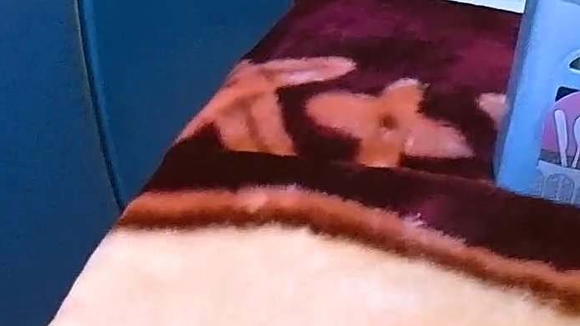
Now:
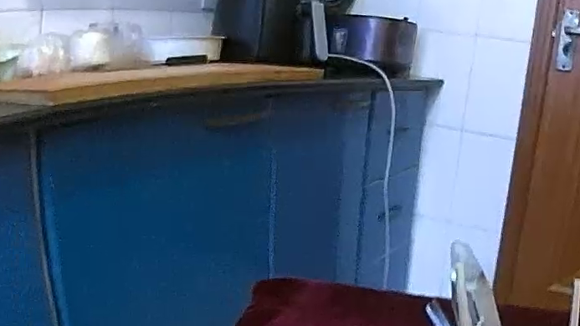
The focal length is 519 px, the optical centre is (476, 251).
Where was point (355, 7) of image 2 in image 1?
out of view
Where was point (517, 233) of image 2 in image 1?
hidden
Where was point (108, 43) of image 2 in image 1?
out of view
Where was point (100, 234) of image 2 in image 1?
out of view
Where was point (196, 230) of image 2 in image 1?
out of view
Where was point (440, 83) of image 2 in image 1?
out of view
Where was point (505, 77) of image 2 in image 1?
out of view
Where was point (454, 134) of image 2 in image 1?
out of view
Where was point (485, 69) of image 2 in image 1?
out of view
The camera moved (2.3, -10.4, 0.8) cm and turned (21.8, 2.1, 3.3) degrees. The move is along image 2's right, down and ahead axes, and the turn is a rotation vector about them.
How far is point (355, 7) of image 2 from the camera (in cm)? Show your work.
Match in image 1: out of view, so can't triangulate
Depth by eye ≈ 150.0 cm
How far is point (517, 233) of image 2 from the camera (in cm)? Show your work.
Match in image 1: hidden, so can't triangulate
Depth by eye ≈ 157.2 cm
